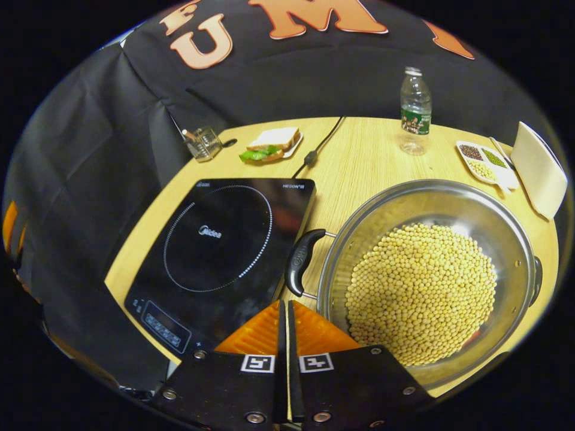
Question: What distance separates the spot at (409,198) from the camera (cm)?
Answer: 20.6 cm

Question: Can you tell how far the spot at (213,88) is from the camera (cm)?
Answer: 54.5 cm

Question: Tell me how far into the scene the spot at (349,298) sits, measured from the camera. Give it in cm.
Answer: 19.1 cm

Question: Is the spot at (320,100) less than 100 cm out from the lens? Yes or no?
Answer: yes

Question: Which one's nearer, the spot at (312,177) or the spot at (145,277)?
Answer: the spot at (145,277)

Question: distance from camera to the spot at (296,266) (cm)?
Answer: 19.0 cm

